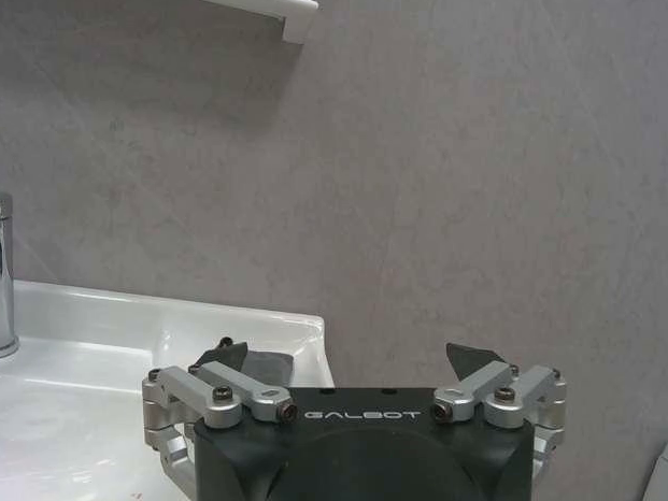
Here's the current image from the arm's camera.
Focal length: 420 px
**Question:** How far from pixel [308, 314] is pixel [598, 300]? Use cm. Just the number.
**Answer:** 47.7

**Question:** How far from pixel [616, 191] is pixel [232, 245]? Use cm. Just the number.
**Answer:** 58.8

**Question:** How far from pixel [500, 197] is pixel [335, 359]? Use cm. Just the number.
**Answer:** 34.5

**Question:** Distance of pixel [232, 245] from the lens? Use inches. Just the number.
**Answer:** 22.1

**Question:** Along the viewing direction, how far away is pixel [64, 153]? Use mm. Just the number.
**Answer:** 501

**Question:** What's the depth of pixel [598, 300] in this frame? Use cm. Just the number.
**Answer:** 67.6

